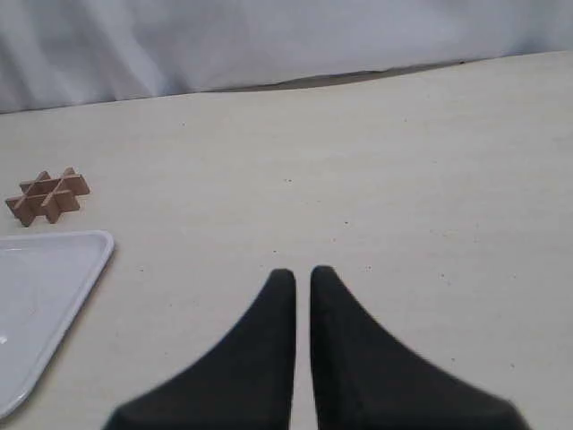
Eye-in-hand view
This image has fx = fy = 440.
**Question:** depth of the tray @ (x=36, y=287)
(in m) Use a full sentence.
**Answer:** From the viewpoint of this photo, the tray @ (x=36, y=287) is 0.405 meters away.

**Question:** depth of pixel (x=265, y=359)
(in m) Use a full sentence.
**Answer:** From the viewpoint of this photo, pixel (x=265, y=359) is 0.072 meters away.

**Question:** depth of pixel (x=380, y=270)
(in m) Use a full sentence.
**Answer:** From the viewpoint of this photo, pixel (x=380, y=270) is 0.356 meters away.

**Question:** depth of the puzzle @ (x=47, y=196)
(in m) Use a full sentence.
**Answer:** From the viewpoint of this photo, the puzzle @ (x=47, y=196) is 0.490 meters away.

